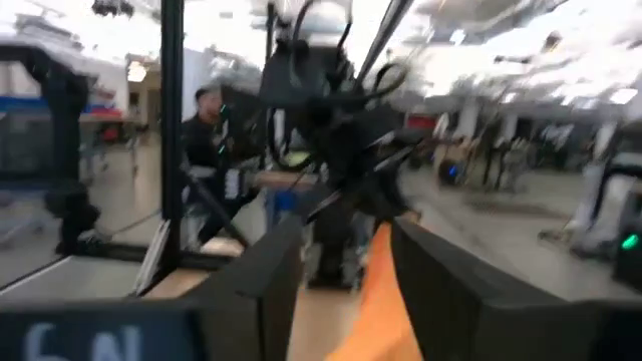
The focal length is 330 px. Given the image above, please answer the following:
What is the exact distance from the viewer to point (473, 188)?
15.695 ft

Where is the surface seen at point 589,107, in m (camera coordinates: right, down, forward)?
(3.584, -0.960, 4.286)

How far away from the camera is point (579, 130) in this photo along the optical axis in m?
4.402

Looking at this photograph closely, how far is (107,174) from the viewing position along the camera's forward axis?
170.75 inches

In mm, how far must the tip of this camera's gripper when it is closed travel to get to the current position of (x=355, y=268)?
605

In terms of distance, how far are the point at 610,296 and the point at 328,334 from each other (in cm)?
271.3

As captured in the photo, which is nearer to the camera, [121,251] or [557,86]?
[121,251]

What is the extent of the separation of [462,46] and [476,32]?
0.393 metres

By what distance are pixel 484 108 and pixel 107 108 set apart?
5.118 meters

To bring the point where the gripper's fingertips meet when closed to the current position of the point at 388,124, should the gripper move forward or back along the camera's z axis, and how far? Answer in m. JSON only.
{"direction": "forward", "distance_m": 0.233}

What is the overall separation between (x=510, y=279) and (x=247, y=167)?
2.149 m

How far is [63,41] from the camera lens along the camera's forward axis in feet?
12.413

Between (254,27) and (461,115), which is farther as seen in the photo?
(461,115)

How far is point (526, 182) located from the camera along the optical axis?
15.369ft

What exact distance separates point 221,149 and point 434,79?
11.662 ft

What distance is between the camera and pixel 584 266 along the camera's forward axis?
2707 millimetres

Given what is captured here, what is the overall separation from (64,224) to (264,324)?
0.862 m

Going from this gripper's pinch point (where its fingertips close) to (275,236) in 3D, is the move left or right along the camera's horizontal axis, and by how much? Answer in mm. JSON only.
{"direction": "left", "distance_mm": 23}

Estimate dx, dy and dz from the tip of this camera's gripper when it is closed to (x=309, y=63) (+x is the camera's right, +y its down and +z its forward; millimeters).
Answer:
(-22, -138, 224)

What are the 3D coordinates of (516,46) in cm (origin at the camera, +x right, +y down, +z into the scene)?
(250.5, -170.7, 412.4)

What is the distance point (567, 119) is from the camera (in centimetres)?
438.3

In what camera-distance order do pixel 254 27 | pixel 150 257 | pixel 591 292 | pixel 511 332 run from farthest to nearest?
1. pixel 254 27
2. pixel 591 292
3. pixel 150 257
4. pixel 511 332

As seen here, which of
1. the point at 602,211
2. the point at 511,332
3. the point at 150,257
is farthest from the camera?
the point at 602,211

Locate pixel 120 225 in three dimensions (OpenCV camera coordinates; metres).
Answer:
(-1.849, 0.420, 2.985)

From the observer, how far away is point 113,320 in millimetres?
34

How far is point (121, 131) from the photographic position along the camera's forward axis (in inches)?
173.16

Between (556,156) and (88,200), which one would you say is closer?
(88,200)
